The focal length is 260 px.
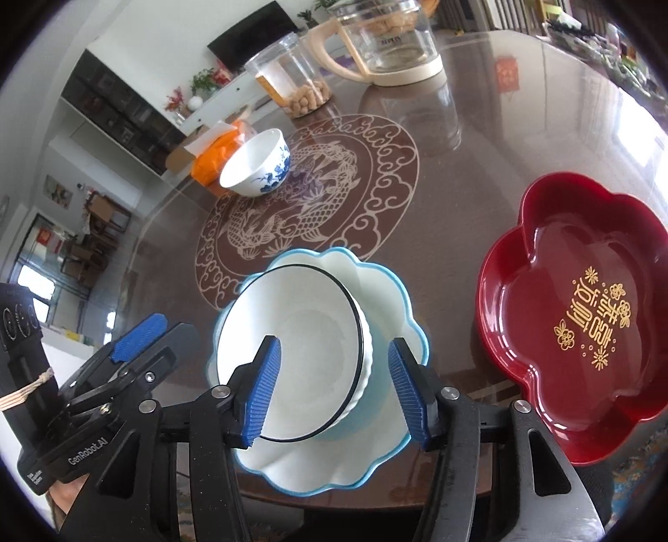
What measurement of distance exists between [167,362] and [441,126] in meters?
0.35

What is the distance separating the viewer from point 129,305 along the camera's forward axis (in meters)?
0.50

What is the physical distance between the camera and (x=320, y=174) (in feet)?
1.04

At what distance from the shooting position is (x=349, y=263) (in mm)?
173

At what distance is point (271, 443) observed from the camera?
16.9 cm

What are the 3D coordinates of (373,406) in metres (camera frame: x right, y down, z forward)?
(0.031, 0.092, 0.163)

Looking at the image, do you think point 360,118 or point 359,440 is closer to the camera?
point 359,440

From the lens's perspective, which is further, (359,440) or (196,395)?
(196,395)

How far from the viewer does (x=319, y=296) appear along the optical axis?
0.16 m

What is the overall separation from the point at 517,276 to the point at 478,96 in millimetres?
286

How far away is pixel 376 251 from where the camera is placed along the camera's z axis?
229mm

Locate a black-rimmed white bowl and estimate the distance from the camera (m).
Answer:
(301,355), 0.168 m

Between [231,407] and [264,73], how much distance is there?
0.48m

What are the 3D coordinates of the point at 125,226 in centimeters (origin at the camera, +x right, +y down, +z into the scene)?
(-346.9, -83.8, 328.0)

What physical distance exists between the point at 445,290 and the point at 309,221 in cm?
16.8

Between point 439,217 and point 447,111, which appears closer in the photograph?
point 439,217

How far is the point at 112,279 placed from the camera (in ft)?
8.57

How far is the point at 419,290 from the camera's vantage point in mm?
195

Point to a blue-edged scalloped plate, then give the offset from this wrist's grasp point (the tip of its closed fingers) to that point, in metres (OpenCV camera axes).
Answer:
(388, 292), offset (0.034, -0.027, 0.022)
